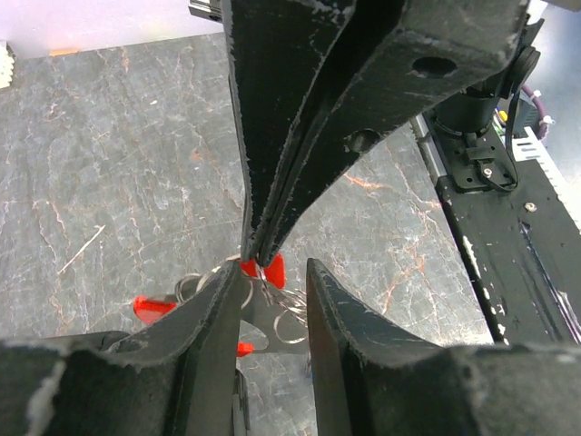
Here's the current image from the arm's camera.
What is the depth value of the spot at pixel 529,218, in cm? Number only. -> 40.5
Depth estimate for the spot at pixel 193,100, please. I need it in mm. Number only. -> 535
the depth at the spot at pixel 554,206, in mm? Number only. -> 412
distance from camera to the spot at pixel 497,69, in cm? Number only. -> 6.7
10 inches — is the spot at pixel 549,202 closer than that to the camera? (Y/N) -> N
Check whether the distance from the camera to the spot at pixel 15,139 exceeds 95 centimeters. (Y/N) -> N
